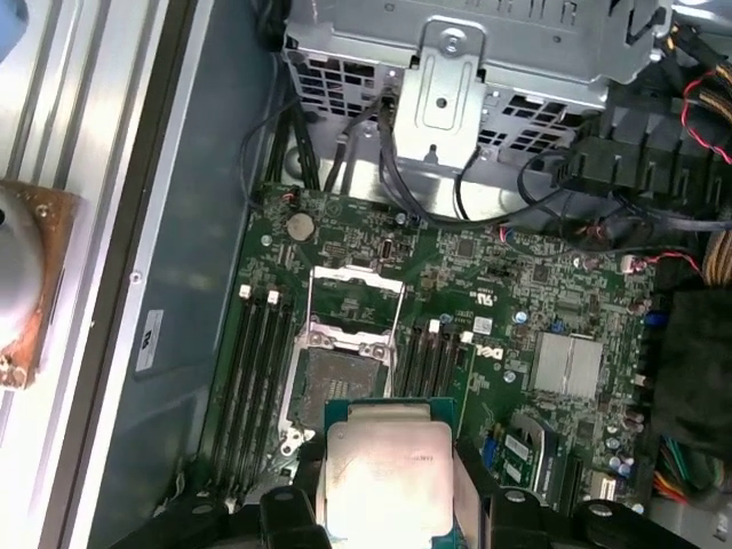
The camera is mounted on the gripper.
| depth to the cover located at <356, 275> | 29 centimeters |
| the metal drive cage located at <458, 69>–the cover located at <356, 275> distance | 14 centimeters |
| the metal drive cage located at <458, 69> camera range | 26 centimeters |
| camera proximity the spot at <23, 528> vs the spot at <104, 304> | The spot at <104, 304> |
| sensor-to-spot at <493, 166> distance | 36 centimeters |
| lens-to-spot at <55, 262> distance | 35 centimeters |
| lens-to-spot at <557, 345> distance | 32 centimeters |
